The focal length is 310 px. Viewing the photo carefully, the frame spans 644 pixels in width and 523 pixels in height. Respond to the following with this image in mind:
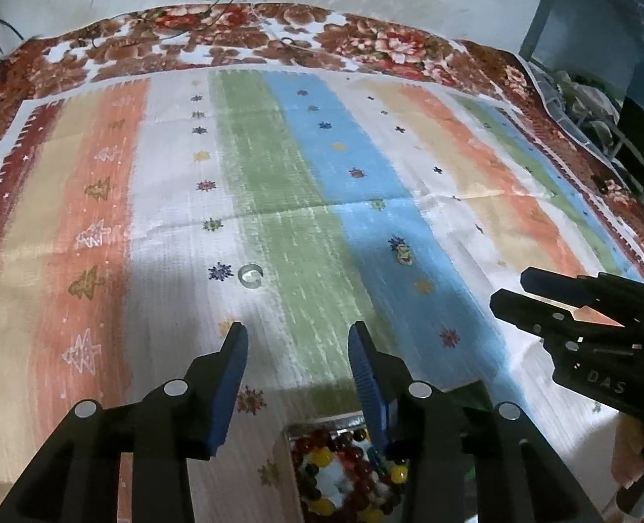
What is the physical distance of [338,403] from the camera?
0.223 meters

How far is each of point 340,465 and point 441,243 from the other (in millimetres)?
265

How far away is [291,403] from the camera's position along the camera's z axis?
0.705ft

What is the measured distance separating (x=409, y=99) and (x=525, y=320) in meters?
0.617

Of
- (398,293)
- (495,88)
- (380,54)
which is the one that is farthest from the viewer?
(495,88)

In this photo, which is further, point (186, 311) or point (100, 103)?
point (100, 103)

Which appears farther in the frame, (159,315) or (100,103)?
(100,103)

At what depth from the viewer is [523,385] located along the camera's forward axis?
25.5 cm

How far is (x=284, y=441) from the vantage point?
0.639 ft

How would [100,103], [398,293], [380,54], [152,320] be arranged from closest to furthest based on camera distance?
1. [152,320]
2. [398,293]
3. [100,103]
4. [380,54]

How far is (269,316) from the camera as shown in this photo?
0.831 ft

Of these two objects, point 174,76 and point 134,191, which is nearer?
point 134,191

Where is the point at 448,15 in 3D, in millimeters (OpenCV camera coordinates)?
(511, -934, 844)

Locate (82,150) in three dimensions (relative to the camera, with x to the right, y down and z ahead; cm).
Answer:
(-33.2, -15.5, 31.8)

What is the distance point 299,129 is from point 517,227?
37.0 cm

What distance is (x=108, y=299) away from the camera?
22.2 centimetres

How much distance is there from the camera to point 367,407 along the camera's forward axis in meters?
0.086

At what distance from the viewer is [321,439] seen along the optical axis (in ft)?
0.629

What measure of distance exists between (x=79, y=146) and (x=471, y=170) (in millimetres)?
625

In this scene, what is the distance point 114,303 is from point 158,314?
0.044 meters

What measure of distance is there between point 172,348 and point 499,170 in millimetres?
599

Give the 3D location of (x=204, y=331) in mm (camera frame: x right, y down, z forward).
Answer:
(-92, 56, 231)

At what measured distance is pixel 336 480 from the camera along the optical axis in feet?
0.590
